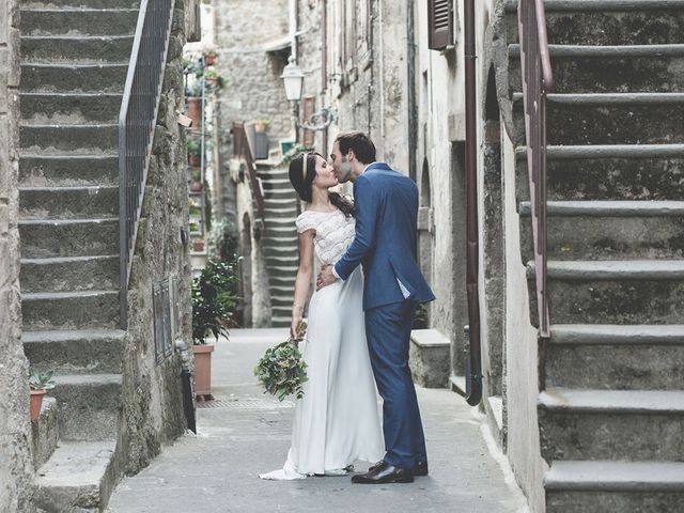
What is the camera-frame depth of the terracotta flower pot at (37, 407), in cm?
626.6
